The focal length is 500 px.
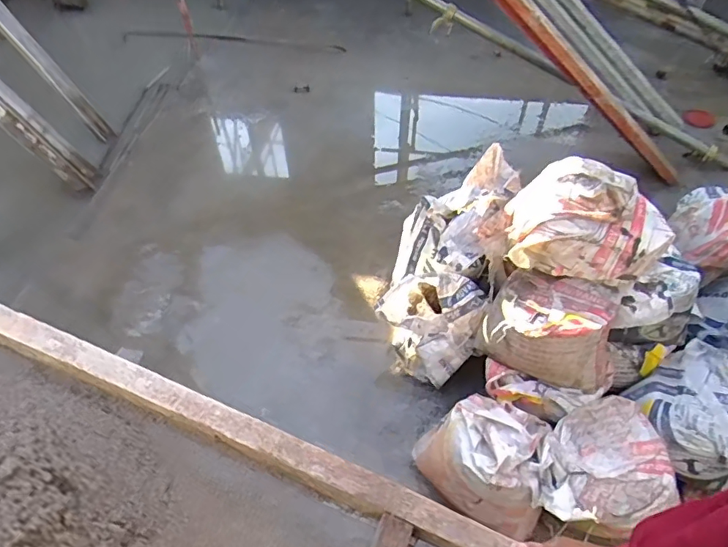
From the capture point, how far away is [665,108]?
241.5cm

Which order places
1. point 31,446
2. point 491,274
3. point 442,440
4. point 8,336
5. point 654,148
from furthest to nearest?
point 654,148 > point 491,274 > point 442,440 > point 8,336 > point 31,446

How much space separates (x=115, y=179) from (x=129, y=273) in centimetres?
55.7

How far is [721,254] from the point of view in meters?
1.650

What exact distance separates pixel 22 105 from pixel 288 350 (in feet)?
5.474

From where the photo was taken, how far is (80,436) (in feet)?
2.238

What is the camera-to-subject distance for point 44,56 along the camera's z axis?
7.795 feet

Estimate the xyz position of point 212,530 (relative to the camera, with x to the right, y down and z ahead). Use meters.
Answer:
(-0.203, 0.345, 0.674)

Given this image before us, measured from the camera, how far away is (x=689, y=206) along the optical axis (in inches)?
71.23

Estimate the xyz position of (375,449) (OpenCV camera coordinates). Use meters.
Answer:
(0.034, 0.520, 1.482)

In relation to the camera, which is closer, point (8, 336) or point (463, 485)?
point (8, 336)

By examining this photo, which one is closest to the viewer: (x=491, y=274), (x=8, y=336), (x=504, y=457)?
(x=8, y=336)

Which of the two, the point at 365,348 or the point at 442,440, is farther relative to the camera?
the point at 365,348

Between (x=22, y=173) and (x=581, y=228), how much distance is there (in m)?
2.392

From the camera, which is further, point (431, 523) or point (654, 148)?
point (654, 148)

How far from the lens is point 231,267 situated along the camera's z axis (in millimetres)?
1956

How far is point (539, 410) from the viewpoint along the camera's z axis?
1.370 metres

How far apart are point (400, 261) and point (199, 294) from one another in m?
0.784

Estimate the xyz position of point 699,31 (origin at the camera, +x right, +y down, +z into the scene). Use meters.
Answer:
(1.438, -1.036, 2.148)

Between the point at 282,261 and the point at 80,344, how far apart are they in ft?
3.971

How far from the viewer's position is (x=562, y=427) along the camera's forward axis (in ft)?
4.339

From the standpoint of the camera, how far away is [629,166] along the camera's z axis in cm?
248.3

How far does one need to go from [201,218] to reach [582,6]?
205.0cm
